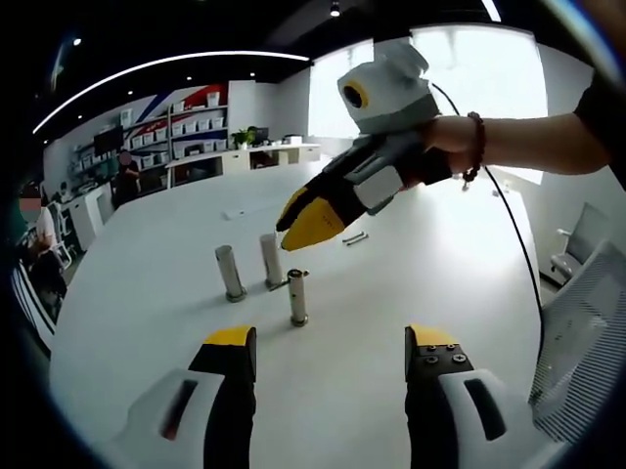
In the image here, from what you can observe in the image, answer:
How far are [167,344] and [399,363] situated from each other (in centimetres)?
23.1

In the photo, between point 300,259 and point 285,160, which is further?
point 285,160

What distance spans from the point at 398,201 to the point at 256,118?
18.443 feet

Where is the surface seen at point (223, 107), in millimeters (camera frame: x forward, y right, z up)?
(4068, -2618, 3345)

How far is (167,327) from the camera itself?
0.541 ft

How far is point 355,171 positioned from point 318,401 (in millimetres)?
183

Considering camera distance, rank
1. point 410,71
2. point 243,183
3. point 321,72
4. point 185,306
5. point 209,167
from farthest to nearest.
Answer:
1. point 209,167
2. point 321,72
3. point 243,183
4. point 185,306
5. point 410,71

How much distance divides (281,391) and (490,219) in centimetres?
69.0

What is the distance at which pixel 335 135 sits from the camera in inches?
144.69

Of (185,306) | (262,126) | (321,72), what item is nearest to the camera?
(185,306)

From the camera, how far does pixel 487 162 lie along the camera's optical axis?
0.15 meters

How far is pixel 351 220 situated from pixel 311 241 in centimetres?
3.5

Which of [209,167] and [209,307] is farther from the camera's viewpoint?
[209,167]

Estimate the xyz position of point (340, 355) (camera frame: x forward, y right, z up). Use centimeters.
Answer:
(16.6, 1.4, -10.6)

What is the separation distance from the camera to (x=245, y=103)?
4.40 meters

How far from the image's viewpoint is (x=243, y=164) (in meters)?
2.67

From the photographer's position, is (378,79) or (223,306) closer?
(378,79)

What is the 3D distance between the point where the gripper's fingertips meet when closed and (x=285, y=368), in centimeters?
7.5

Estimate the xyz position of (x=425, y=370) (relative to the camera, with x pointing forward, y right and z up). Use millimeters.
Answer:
(64, 40, -54)

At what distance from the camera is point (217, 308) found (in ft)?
0.67

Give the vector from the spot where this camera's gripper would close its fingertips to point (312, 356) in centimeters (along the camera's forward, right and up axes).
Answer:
(4.9, -1.5, -4.8)

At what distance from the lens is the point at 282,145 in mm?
3504

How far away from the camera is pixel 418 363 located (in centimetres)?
6.9

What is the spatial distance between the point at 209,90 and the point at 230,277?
239.54 inches

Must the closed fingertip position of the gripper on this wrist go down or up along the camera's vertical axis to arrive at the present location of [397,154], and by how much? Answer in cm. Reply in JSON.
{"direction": "up", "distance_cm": 11.9}

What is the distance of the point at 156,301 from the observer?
19.5cm

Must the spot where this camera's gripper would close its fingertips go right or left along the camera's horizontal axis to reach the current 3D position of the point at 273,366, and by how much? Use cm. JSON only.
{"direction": "left", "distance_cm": 4.9}
